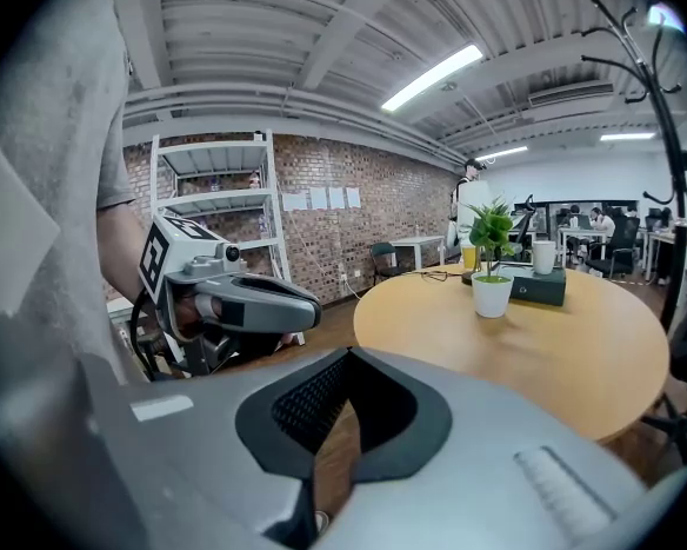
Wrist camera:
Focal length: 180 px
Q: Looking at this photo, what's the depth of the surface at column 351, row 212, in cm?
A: I'd say 255.3 centimeters.
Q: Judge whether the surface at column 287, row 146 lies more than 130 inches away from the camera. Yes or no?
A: No
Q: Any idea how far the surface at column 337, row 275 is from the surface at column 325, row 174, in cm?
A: Roughly 142.7 centimeters in a straight line.
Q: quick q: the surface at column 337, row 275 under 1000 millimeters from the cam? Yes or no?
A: No
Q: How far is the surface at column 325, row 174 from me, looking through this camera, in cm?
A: Looks like 225.8 centimeters.
